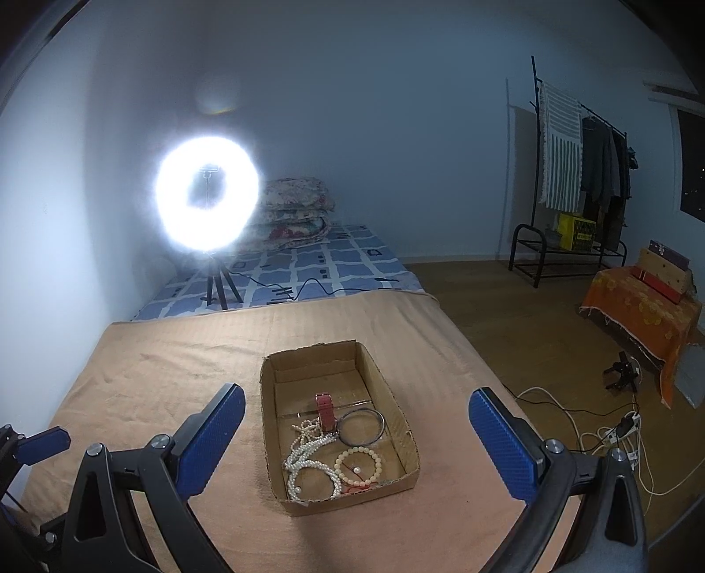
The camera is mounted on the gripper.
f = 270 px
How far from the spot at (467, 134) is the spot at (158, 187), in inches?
I'd say 72.5in.

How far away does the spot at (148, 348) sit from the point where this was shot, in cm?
Around 53.1cm.

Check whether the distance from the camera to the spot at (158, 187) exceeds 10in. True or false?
true

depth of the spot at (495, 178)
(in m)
Approximately 1.669m.

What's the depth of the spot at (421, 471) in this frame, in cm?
30.1cm or so.

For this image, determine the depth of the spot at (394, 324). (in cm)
Somewhere near 61.7cm.

